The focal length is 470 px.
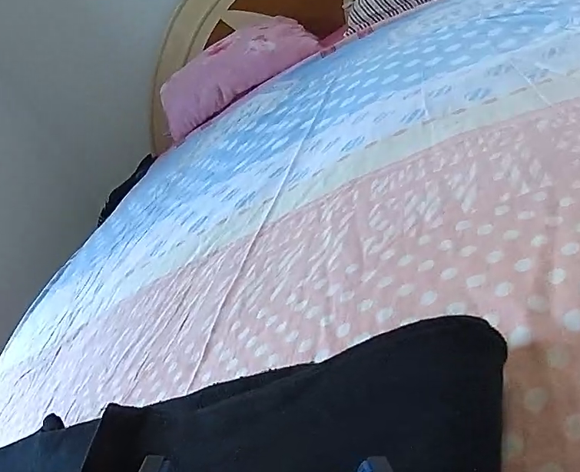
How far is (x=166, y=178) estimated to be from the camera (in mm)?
1151

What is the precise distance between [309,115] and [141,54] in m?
1.50

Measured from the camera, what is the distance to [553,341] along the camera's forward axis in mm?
157

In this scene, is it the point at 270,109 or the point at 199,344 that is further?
the point at 270,109

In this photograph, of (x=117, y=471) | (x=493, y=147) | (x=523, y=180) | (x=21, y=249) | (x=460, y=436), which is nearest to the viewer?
(x=460, y=436)

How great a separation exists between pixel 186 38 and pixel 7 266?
1208mm

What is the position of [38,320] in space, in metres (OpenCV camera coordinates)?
(-0.486, 0.145, 0.814)

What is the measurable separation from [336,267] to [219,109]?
1295 mm

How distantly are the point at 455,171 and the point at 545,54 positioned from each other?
26.4cm

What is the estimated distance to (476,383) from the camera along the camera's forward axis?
0.468 feet

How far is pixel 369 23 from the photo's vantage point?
1.40m

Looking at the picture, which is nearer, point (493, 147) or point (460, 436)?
point (460, 436)

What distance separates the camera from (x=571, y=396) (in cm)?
13.5

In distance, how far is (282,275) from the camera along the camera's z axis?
14.28 inches

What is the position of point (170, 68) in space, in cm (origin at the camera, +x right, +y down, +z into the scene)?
(-49.9, -74.8, 193.0)

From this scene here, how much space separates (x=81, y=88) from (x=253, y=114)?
4.543 ft

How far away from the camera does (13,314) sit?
1663 millimetres

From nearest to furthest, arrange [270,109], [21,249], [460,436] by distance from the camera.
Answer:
[460,436]
[270,109]
[21,249]

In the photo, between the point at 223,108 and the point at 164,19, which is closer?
the point at 223,108

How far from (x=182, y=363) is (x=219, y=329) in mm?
39

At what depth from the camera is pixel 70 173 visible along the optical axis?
227.9cm

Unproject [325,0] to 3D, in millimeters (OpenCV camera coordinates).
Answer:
(144, -926, 1672)

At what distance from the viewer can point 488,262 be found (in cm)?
21.9
